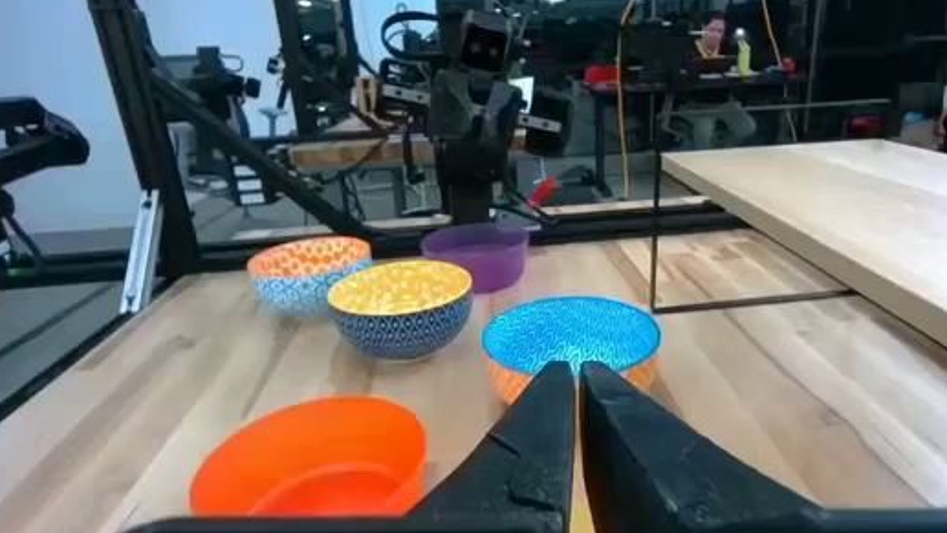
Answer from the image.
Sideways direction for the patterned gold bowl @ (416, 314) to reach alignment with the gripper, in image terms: right.
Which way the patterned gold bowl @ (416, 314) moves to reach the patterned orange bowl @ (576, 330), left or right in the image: right.
